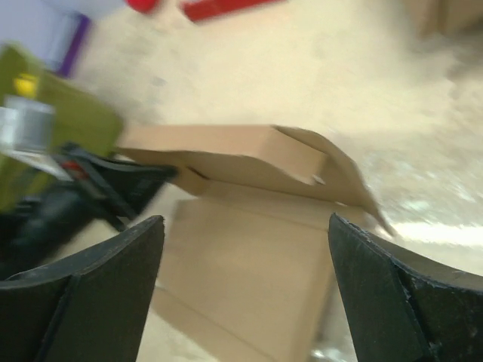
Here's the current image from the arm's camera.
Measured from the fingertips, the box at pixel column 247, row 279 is 7.9 inches away.
